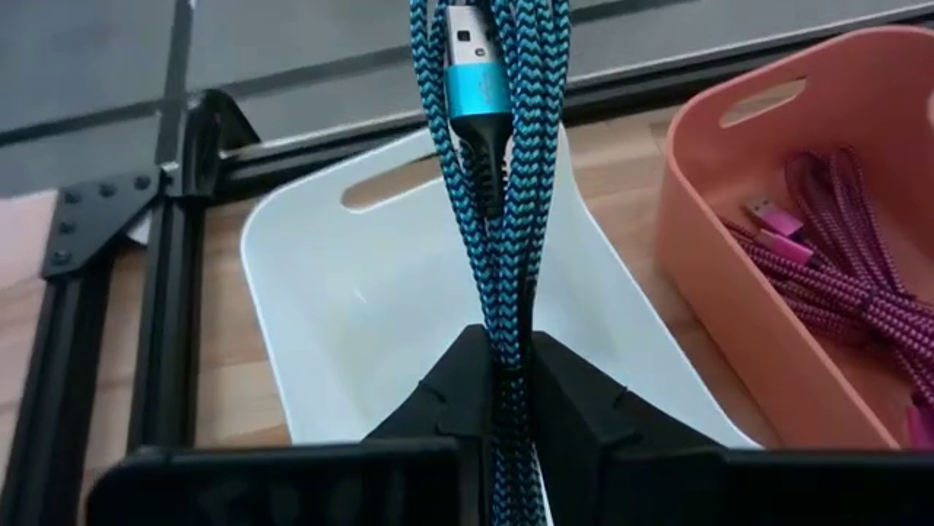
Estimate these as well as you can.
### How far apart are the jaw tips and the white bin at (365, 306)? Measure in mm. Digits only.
147

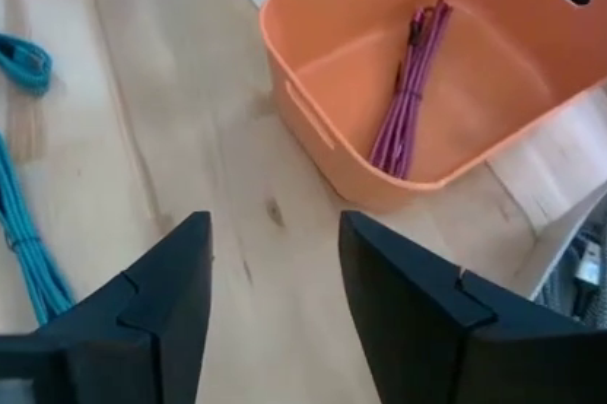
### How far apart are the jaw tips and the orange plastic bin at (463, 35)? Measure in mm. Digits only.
309

